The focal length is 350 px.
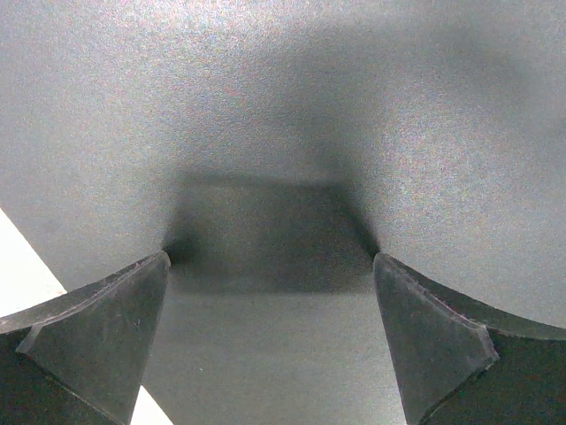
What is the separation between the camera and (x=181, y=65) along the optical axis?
0.118 meters

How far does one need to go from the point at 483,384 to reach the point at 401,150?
8.6 cm

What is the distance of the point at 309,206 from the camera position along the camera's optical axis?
14.1 cm

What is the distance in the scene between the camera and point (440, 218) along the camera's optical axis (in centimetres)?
14.3

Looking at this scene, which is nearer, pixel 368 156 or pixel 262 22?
pixel 262 22

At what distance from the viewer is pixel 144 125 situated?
0.418ft

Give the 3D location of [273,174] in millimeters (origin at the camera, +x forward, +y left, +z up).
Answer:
(136, 5, 16)

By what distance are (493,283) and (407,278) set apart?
7.2 cm

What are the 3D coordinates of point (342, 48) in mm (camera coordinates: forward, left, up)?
(115, -19, 56)

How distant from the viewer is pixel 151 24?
4.40 inches

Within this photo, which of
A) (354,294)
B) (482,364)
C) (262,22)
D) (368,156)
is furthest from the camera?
(354,294)

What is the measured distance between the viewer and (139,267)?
0.403 feet

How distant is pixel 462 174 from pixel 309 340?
103mm

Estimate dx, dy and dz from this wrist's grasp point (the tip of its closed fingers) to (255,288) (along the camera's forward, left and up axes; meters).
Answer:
(0.009, 0.007, -0.014)

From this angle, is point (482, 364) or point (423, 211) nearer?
point (482, 364)

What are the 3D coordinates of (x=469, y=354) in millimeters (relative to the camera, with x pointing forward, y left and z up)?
(73, -39, -29)

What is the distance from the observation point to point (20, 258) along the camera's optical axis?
0.152 metres

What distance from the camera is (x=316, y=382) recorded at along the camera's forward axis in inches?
7.25

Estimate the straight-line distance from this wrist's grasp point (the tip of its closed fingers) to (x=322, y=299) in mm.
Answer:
33

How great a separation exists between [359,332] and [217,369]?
76 millimetres

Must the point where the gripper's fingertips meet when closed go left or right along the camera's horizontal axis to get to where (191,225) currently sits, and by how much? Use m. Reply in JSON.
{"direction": "left", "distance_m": 0.033}

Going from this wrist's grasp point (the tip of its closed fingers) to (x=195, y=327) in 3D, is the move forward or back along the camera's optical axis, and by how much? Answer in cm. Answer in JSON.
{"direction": "forward", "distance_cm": 1.9}

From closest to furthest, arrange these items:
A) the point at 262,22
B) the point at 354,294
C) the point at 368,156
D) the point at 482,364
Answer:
the point at 482,364, the point at 262,22, the point at 368,156, the point at 354,294

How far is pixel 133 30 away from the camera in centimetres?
11.3

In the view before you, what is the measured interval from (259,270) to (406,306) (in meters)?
0.067

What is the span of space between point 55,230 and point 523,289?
20.8cm

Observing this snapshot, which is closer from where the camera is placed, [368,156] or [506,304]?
[368,156]
